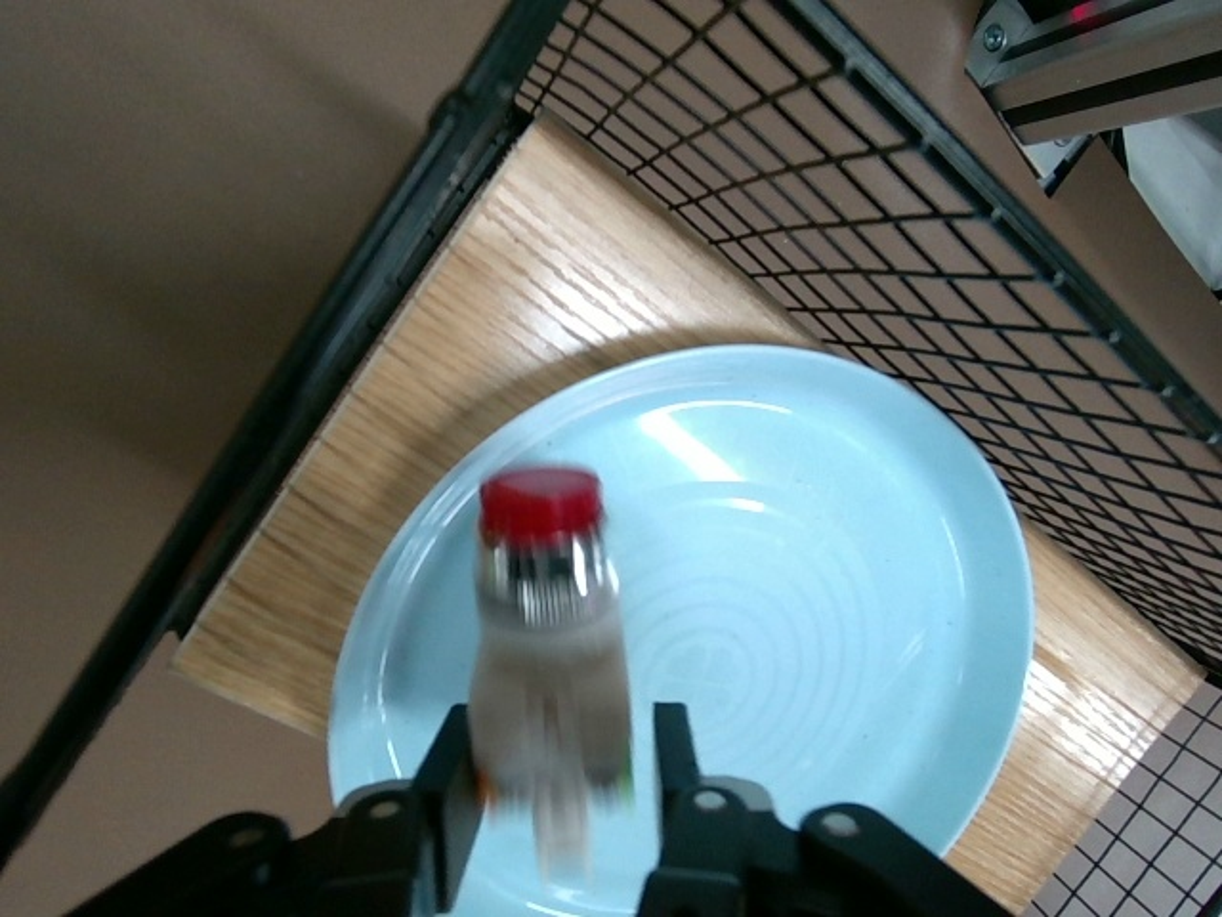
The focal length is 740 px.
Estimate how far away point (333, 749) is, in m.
0.16
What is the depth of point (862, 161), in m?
0.11
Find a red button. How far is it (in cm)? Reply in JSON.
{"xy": [541, 503], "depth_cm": 12.9}
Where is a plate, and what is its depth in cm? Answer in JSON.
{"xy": [820, 572], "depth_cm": 20.4}
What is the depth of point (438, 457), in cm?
17.3
